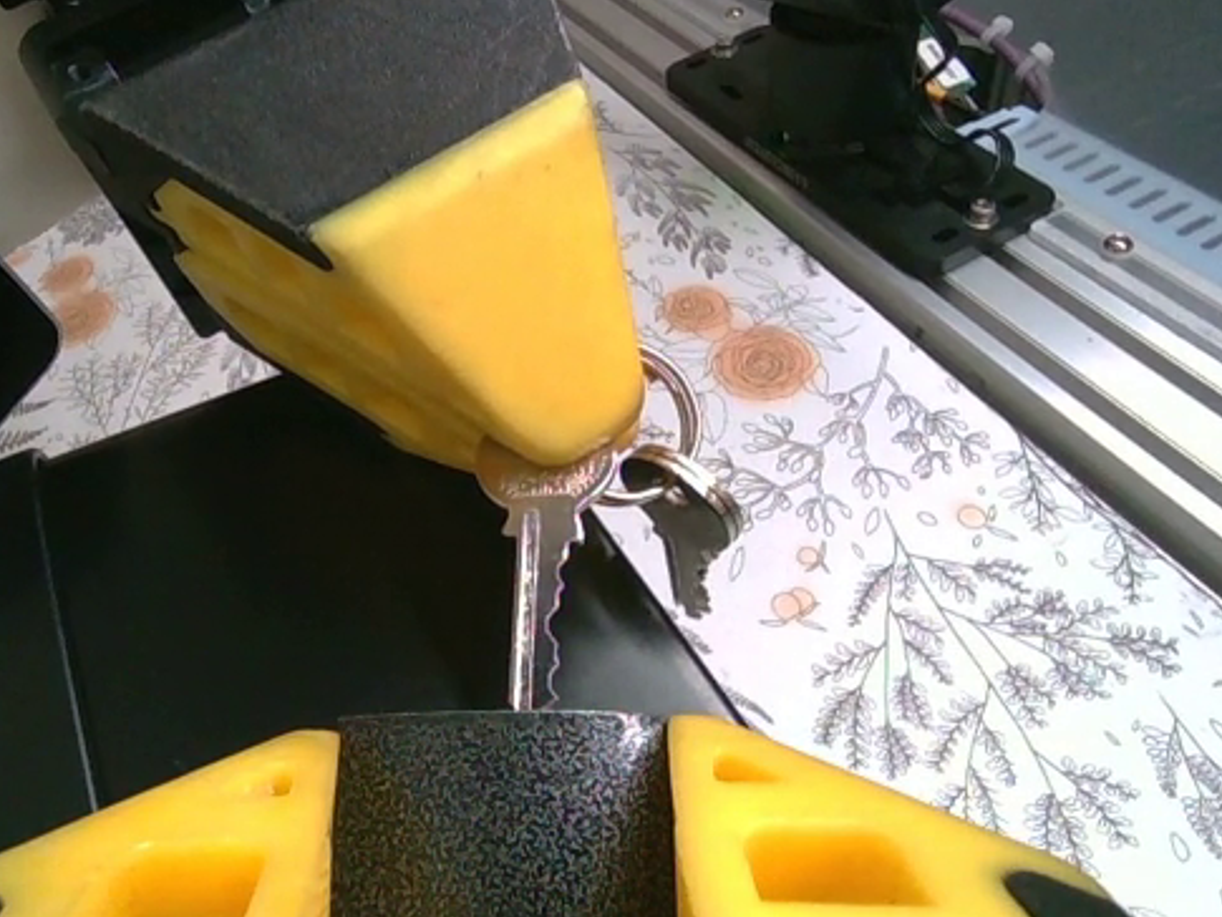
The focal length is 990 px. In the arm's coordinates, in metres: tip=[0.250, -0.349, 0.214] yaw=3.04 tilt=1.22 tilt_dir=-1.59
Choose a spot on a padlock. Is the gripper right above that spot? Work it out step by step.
Padlock: pixel (510, 870)
Spot straight below the gripper: (498, 773)
Offset right in the picture ≈ 0.002 m
Offset up in the picture ≈ -0.012 m
Picture right, in the arm's axes = (cos(yaw), sin(yaw)) = (cos(3.04), sin(3.04)) = (-0.995, 0.101)
Picture up, in the arm's axes = (-sin(yaw), cos(yaw)) = (-0.101, -0.995)
Move = offset right · picture right + offset up · picture up = 0.002 · (-0.995, 0.101) + (-0.012) · (-0.101, -0.995) = (-0.001, 0.012) m
Goal = tip + move = (0.250, -0.349) + (-0.001, 0.012) = (0.249, -0.337) m
Distance to move = √((-0.001)² + 0.012²) = 0.012 m
Lined up (within 0.02 m)? 0.012 < 0.02, so yes
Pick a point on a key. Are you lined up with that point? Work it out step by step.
Key: pixel (535, 603)
Spot straight below the gripper: (498, 773)
Offset right in the picture ≈ 0.003 m
Offset up in the picture ≈ 0.021 m
Picture right, in the arm's axes = (cos(yaw), sin(yaw)) = (cos(3.04), sin(3.04)) = (-0.995, 0.101)
Picture up, in the arm's axes = (-sin(yaw), cos(yaw)) = (-0.101, -0.995)
Move = offset right · picture right + offset up · picture up = 0.003 · (-0.995, 0.101) + 0.021 · (-0.101, -0.995) = (-0.005, -0.021) m
Goal = tip + move = (0.250, -0.349) + (-0.005, -0.021) = (0.245, -0.370) m
Distance to move = √((-0.005)² + (-0.021)²) = 0.022 m
Lined up (within 0.02 m)? 0.022 ≥ 0.02, so no
